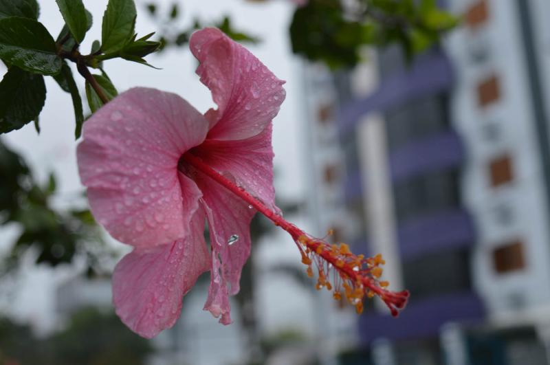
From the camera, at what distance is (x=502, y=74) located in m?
11.4

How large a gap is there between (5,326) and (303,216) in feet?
37.7

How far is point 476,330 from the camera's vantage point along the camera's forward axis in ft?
22.7

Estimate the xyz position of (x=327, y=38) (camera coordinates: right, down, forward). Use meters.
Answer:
(0.12, -0.33, 1.53)

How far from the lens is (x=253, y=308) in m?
15.5

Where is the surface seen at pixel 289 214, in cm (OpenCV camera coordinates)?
(32, 68, 1416)

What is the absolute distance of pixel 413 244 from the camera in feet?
41.1

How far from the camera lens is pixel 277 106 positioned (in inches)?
22.3

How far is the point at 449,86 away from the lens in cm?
1230

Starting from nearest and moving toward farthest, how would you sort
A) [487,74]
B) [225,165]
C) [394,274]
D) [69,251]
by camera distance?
[225,165], [69,251], [487,74], [394,274]

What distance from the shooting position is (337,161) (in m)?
16.7

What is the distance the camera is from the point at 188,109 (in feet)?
1.66

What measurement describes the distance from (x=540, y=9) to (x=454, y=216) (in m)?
3.83

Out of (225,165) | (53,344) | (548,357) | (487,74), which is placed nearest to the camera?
(225,165)

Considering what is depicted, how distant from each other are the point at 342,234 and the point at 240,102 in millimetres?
15534

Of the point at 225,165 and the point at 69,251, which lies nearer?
the point at 225,165

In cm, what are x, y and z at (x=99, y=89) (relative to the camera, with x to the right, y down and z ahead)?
(-14, -7, 52)

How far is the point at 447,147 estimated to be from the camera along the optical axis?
1205cm

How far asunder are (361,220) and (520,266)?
14.4 ft

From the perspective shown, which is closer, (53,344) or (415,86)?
(415,86)

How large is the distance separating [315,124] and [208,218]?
16.8 meters

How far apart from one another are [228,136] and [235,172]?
0.04m

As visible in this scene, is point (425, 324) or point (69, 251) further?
point (425, 324)
